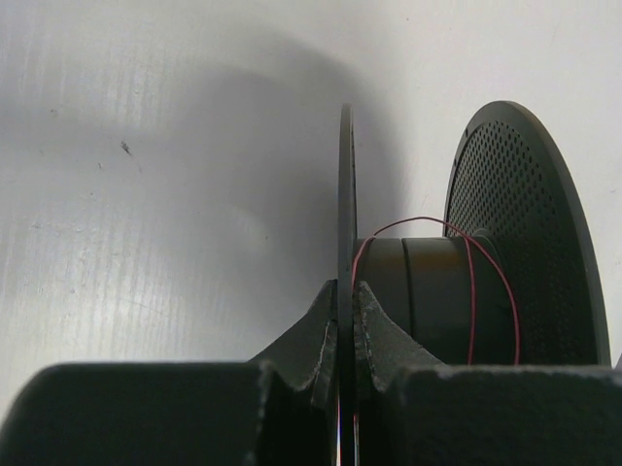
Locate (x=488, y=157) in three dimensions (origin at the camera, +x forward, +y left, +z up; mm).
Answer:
(173, -76, 32)

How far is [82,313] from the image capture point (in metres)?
0.218

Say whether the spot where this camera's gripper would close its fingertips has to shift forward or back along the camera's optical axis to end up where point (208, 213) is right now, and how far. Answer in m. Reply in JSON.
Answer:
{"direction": "forward", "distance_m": 0.085}

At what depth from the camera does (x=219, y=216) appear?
237 mm

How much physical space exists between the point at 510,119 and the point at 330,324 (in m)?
0.107

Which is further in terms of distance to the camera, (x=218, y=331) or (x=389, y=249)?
(x=218, y=331)

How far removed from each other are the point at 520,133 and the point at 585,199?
1.230 feet

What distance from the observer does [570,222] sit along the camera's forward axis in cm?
11.3

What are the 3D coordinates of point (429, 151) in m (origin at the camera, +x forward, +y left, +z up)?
(0.299, -0.086, 0.059)

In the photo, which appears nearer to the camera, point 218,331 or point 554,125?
point 218,331

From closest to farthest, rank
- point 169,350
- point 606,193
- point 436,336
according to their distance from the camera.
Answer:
1. point 436,336
2. point 169,350
3. point 606,193

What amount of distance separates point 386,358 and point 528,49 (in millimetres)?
333

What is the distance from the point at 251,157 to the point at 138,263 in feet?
0.262

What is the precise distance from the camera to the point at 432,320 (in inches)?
6.19

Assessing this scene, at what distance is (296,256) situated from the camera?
0.887ft

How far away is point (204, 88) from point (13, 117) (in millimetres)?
78

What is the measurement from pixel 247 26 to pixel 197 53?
2.9 cm

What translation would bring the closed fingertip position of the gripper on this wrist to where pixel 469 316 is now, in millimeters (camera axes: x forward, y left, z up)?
(8, -47, -12)

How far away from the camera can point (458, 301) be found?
159 mm

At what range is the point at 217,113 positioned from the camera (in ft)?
0.720

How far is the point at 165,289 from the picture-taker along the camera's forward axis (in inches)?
9.25

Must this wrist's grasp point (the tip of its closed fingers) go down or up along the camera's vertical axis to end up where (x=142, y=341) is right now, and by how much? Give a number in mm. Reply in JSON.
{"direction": "down", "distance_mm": 39}

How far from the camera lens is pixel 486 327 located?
15.5cm

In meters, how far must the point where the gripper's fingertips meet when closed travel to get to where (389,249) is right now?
0.034

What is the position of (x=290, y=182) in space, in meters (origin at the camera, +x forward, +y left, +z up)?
(0.252, 0.012, 0.030)

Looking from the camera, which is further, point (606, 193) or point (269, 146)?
point (606, 193)

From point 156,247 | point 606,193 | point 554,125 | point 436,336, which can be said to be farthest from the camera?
point 606,193
